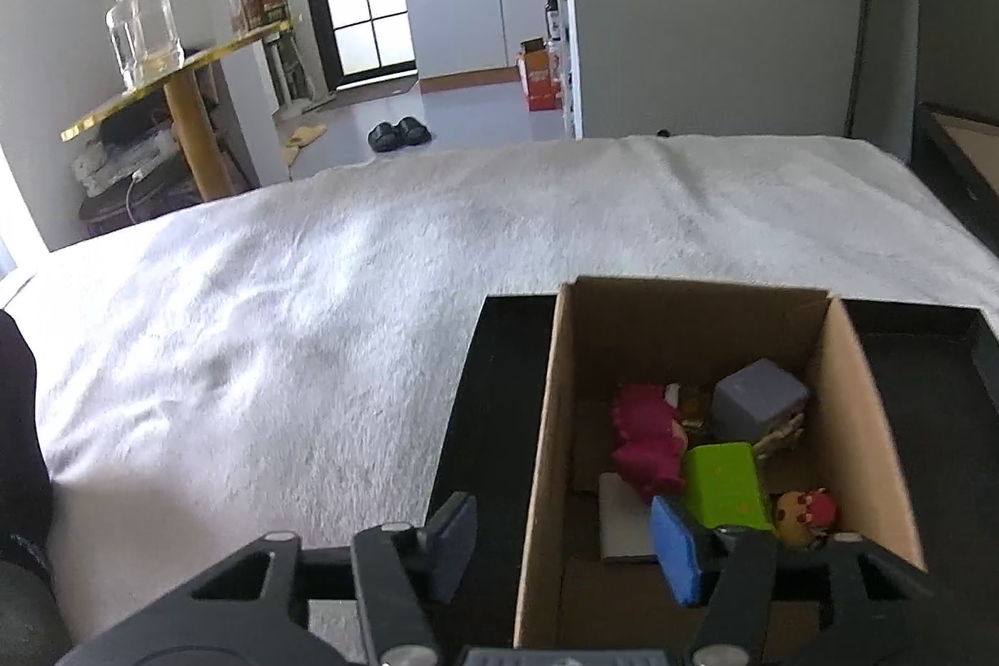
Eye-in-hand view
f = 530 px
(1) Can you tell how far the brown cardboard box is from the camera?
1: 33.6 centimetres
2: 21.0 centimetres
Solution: 2
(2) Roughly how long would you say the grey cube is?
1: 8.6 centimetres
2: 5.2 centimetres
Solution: 2
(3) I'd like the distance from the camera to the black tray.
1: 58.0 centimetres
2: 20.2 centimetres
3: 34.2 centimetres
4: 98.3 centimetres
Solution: 3
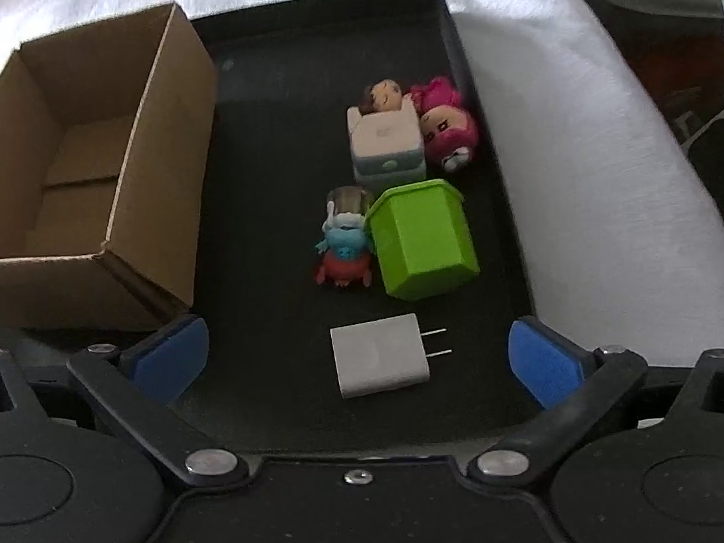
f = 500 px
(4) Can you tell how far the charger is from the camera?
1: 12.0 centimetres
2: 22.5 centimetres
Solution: 2
